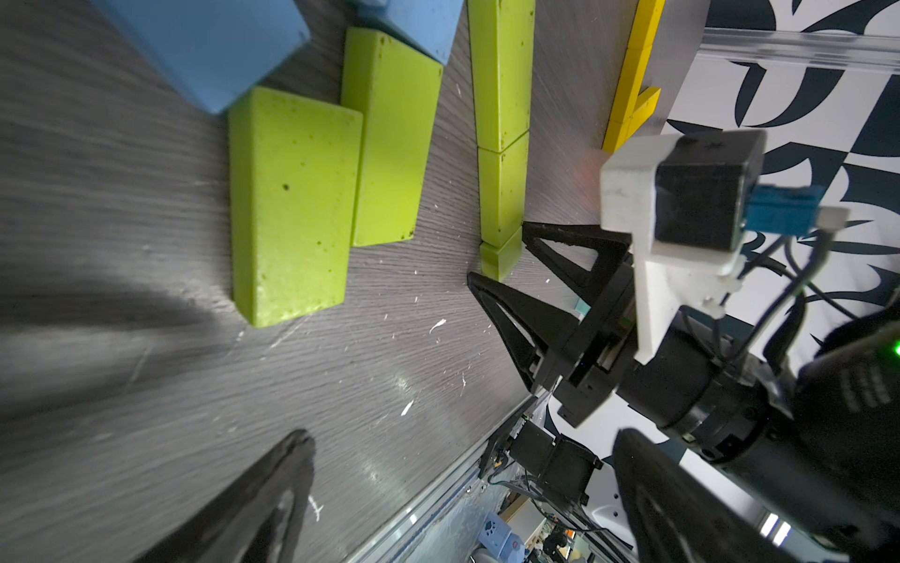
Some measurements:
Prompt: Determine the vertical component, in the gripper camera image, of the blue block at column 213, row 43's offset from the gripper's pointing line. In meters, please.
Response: Up 0.097 m

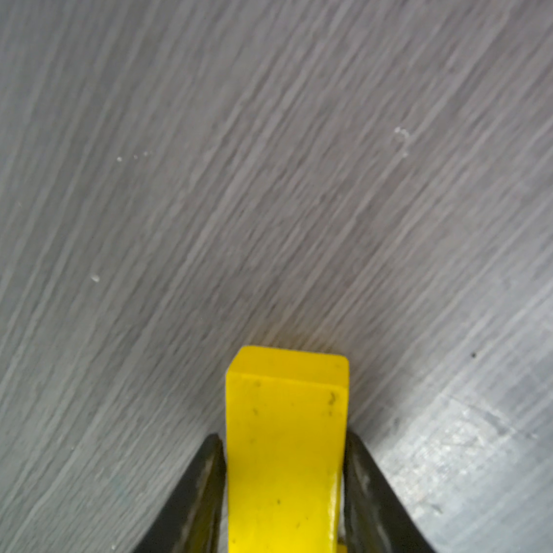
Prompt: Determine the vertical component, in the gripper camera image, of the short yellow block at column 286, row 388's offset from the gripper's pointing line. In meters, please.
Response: Up 0.026 m

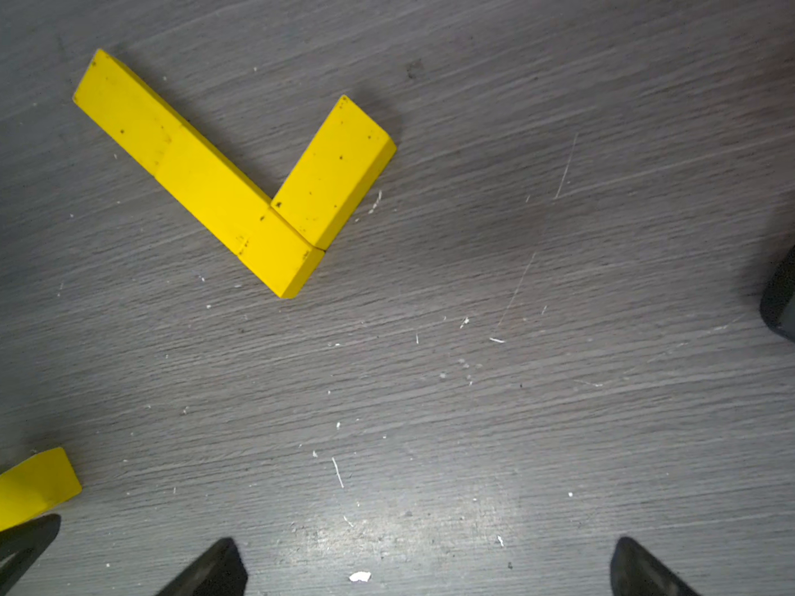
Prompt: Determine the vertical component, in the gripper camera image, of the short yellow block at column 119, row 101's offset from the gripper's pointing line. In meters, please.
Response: Up 0.104 m

